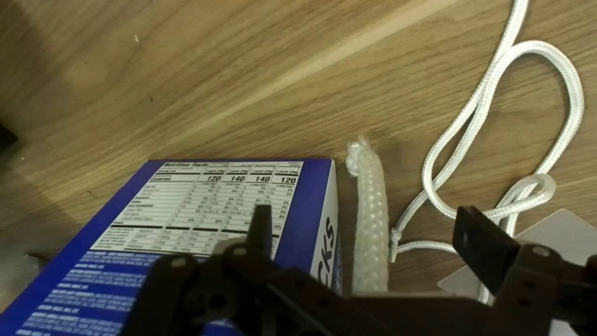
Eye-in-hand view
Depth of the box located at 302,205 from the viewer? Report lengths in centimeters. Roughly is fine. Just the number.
22
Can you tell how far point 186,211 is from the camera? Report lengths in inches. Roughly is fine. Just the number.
9
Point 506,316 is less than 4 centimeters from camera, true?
no
